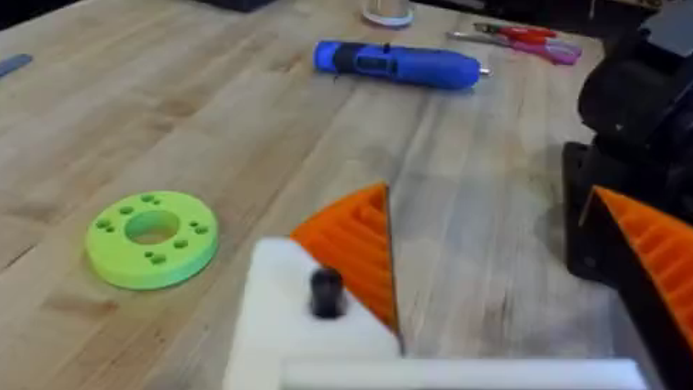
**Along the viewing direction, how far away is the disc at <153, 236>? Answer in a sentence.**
That's 39.6 cm.

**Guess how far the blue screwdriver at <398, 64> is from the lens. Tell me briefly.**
Approximately 62.5 cm.

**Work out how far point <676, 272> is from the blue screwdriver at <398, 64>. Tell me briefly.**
approx 52.8 cm

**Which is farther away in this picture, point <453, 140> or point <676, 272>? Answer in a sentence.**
I think point <453, 140>.

